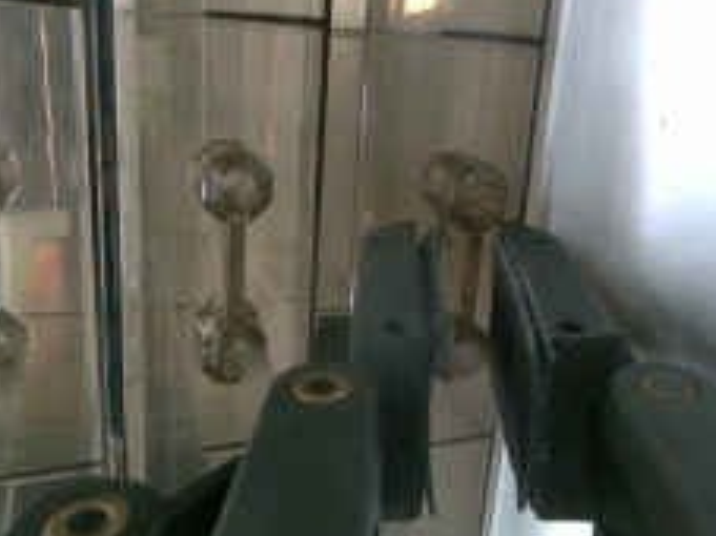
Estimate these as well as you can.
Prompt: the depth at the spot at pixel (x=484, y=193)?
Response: 0.098 meters

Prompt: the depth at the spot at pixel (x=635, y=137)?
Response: 0.098 meters

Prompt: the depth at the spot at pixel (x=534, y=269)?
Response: 0.087 meters

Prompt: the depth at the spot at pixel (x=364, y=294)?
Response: 0.084 meters

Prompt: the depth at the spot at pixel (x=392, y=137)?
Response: 0.103 meters

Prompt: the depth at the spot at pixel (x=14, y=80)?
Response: 0.091 meters

